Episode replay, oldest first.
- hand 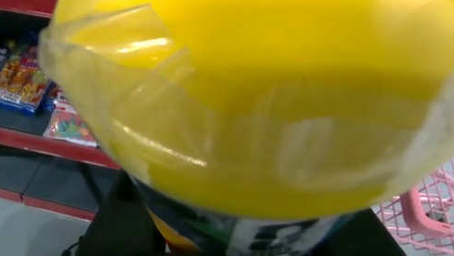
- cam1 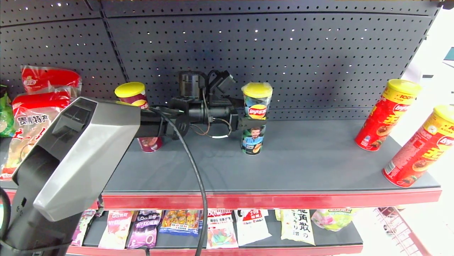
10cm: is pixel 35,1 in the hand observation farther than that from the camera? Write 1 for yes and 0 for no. 1
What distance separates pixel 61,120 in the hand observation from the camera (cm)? Approximately 67.6cm
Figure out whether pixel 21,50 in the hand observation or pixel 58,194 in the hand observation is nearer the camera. Pixel 21,50 in the hand observation
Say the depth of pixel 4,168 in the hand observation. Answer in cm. Approximately 101.8cm
